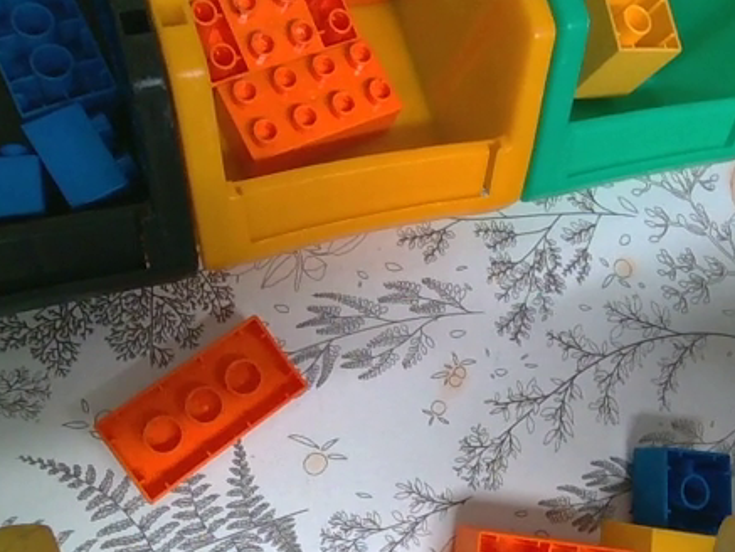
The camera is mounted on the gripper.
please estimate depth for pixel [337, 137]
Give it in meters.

The camera is 0.25m from pixel [337, 137].

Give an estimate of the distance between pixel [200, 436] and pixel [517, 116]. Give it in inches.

Looks like 6in.

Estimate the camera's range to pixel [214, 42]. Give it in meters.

The depth is 0.24m.

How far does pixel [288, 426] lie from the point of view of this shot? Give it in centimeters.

It's about 24cm away.

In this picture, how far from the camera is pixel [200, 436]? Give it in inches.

Somewhere near 9in.

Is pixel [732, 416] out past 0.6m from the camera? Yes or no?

No

